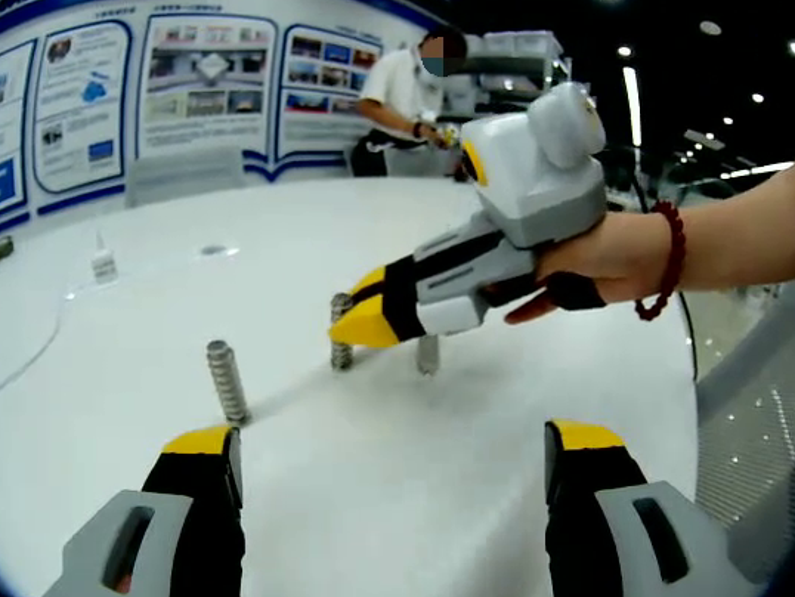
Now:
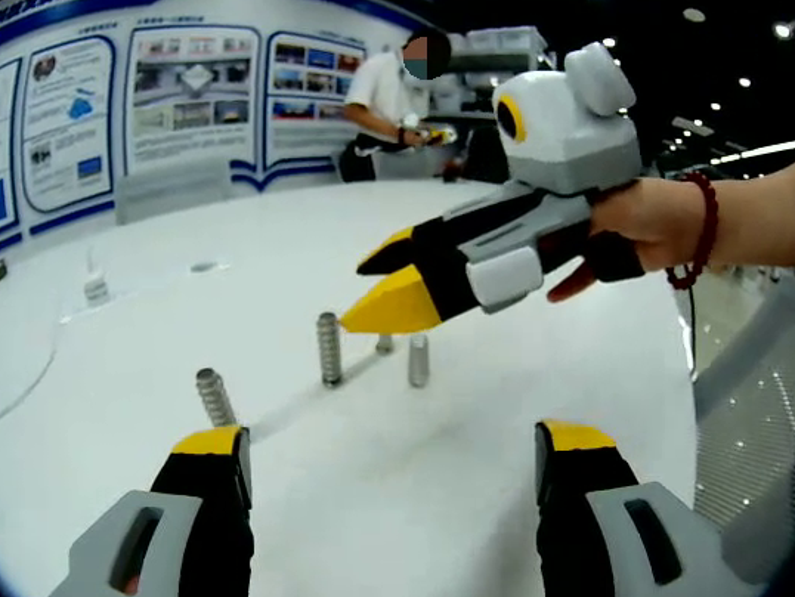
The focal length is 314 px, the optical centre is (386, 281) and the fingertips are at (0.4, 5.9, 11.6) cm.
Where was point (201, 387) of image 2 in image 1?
[211, 359]
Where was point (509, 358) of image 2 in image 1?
[515, 353]
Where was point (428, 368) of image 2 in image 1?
[437, 356]
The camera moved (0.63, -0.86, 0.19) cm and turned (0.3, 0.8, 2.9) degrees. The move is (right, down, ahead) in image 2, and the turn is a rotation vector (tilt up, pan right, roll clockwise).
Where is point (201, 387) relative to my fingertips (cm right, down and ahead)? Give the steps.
Same point in image 1: (211, 359)
Lens distortion: too large to triangulate
Depth ~ 13.6 cm
Right of the camera ~ -9.6 cm
Down from the camera ~ 5.6 cm
From the fingertips = (right, down, depth) - fingertips = (-9.6, 5.6, 13.6) - (0.4, 5.9, 11.6) = (-10.0, -0.3, 2.0) cm
Is that point where the fingertips would close? no
